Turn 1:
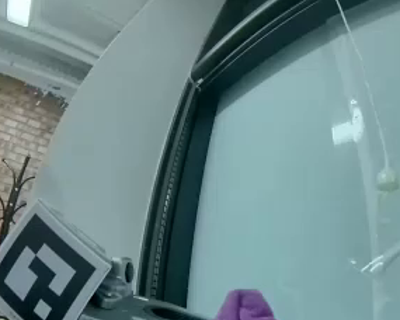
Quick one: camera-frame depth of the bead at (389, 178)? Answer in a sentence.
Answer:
The estimated depth of the bead at (389, 178) from the camera is 17.8 cm.
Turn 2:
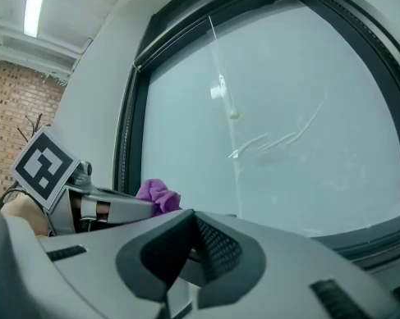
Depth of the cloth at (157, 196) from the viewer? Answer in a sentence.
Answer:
Relative to the camera, the cloth at (157, 196) sits at a depth of 17.9 cm.
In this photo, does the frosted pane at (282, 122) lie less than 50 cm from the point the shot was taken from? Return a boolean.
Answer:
True
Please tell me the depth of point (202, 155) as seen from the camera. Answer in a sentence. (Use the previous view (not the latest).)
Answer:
Relative to the camera, point (202, 155) sits at a depth of 59.2 cm.
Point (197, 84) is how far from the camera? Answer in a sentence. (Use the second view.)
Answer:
The camera is separated from point (197, 84) by 36.8 cm.
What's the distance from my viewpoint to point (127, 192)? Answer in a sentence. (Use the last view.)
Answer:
The distance from the camera to point (127, 192) is 43.9 cm.
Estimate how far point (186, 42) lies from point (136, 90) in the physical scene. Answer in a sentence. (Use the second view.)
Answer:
The direct distance between point (136, 90) and point (186, 42) works out to 32.5 cm.
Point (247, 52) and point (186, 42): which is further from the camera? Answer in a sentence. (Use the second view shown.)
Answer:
Between point (247, 52) and point (186, 42), the object deeper in the scene is point (186, 42).
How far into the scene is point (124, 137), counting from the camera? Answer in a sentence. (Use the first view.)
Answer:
The depth of point (124, 137) is 60.7 cm.
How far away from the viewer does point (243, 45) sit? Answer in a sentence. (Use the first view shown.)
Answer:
From the lens, point (243, 45) is about 54.3 cm away.
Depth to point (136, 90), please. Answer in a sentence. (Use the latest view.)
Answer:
The z-distance from the camera to point (136, 90) is 49.6 cm.
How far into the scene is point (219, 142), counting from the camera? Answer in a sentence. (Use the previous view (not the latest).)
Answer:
From the lens, point (219, 142) is about 56.8 cm away.
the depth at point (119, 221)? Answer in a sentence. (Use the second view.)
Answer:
The picture puts point (119, 221) at a depth of 12.7 cm.
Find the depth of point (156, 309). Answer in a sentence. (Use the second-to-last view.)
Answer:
The camera is separated from point (156, 309) by 14.8 cm.
